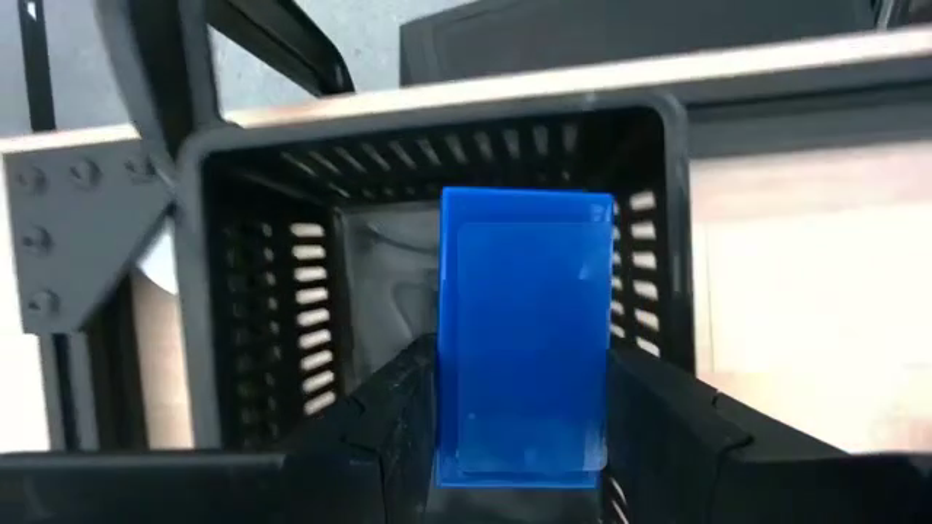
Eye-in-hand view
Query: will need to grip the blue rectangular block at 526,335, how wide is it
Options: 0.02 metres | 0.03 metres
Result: 0.03 metres
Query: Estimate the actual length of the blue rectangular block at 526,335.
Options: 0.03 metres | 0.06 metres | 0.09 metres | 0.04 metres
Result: 0.06 metres
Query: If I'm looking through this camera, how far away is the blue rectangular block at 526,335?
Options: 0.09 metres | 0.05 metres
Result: 0.09 metres
